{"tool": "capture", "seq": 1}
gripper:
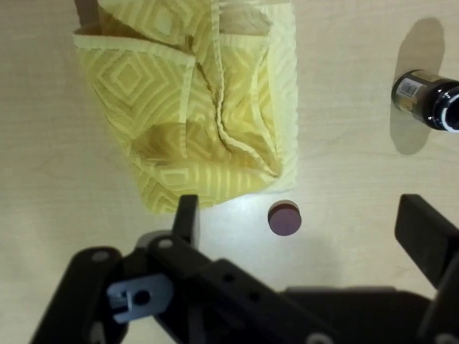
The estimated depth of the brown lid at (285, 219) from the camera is 444 mm.
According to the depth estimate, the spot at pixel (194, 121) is 347 mm from the camera.
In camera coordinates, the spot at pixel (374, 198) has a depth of 447 mm.
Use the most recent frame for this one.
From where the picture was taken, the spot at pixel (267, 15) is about 329 mm away.
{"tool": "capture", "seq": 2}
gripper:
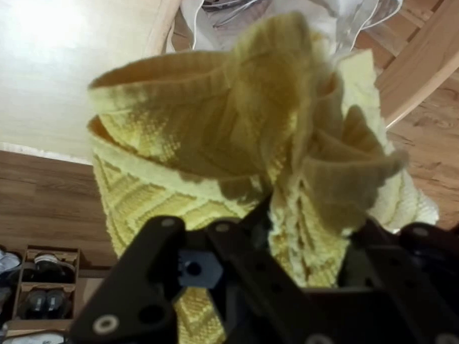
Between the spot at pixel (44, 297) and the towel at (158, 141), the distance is 1794 mm.
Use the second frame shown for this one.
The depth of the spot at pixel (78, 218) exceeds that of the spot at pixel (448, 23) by 1247 mm.
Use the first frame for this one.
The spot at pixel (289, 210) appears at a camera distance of 440 mm.
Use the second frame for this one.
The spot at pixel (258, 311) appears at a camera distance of 84 mm.
